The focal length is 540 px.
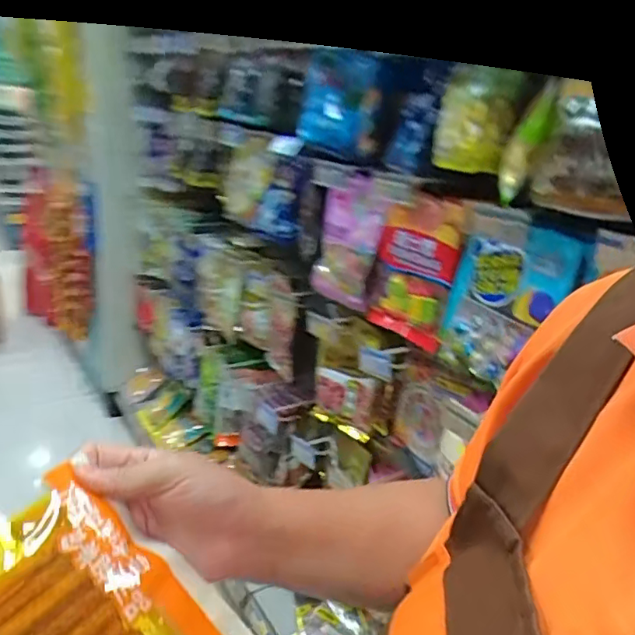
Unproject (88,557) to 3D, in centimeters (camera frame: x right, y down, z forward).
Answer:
(-12.8, 13.4, 30.4)

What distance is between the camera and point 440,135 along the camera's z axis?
0.81 meters

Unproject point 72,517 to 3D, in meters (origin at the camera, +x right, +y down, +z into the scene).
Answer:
(-0.143, 0.117, 0.316)

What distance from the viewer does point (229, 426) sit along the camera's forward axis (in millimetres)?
1583

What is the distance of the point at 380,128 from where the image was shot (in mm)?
1013

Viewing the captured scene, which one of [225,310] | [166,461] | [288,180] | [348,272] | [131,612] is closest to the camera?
[131,612]

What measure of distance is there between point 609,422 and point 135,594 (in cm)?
26.7

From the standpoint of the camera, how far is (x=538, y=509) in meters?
0.24

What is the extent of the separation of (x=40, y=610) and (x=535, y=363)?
292 mm

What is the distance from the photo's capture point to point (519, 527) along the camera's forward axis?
24.3cm

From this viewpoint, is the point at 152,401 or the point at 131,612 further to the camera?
the point at 152,401

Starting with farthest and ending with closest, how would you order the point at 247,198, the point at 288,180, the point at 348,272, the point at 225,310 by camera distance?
the point at 225,310, the point at 247,198, the point at 288,180, the point at 348,272

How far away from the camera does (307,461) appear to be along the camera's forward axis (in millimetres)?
1202

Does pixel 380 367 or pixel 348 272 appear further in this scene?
pixel 348 272

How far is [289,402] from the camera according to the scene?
1410 mm

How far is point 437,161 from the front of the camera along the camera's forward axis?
82.6cm

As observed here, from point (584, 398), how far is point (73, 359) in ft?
8.58

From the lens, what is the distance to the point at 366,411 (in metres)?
1.11

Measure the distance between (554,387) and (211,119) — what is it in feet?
4.23

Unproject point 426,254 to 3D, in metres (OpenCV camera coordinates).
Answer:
(0.181, -0.104, 0.904)

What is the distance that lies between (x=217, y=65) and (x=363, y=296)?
86.5 cm

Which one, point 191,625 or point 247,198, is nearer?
point 191,625

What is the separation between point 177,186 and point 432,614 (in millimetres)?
1816
